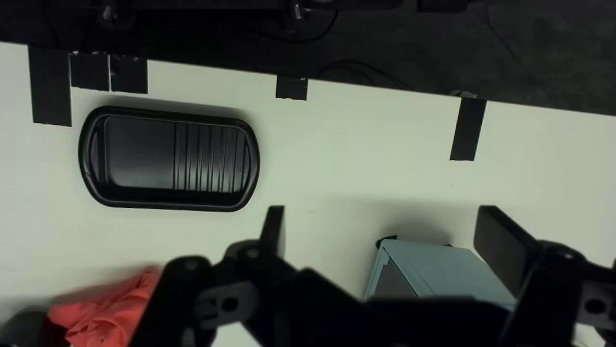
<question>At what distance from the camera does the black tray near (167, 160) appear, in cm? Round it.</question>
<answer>Roughly 55cm.</answer>
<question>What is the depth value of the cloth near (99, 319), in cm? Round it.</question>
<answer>That's 52cm.</answer>
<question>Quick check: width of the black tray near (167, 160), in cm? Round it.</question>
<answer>It's about 15cm across.</answer>
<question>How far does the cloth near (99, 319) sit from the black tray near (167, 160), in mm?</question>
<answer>I'd say 255mm.</answer>
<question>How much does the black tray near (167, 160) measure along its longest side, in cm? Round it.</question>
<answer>Estimated 26cm.</answer>
